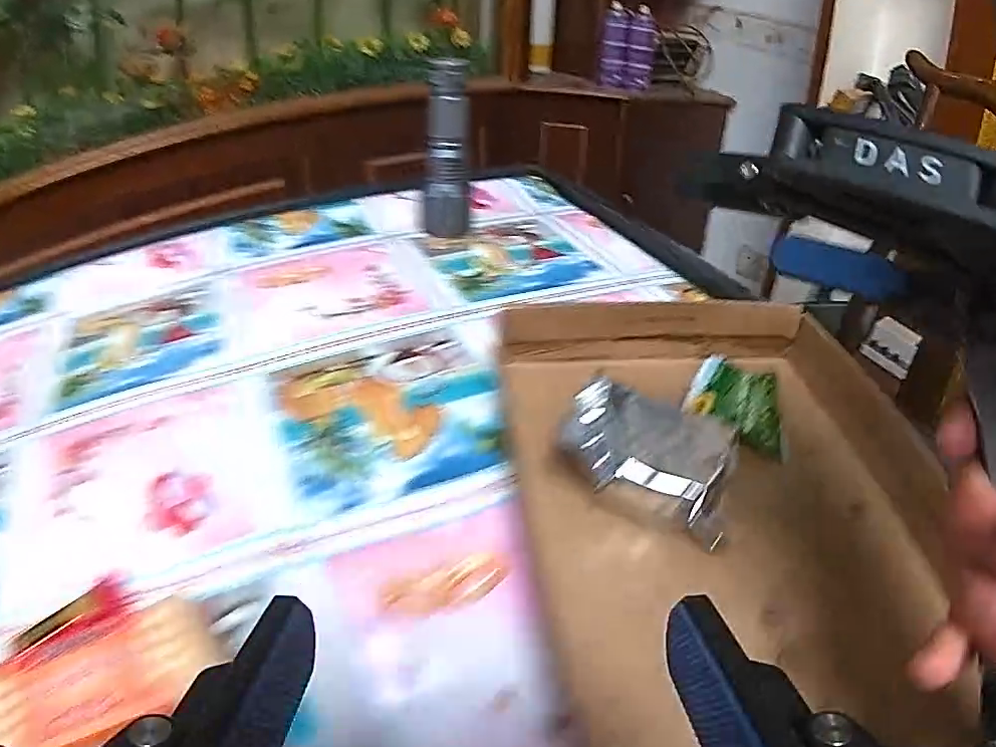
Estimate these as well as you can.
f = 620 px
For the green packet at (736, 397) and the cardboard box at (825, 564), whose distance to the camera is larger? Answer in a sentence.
It's the green packet.
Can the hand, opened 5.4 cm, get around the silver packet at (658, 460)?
no
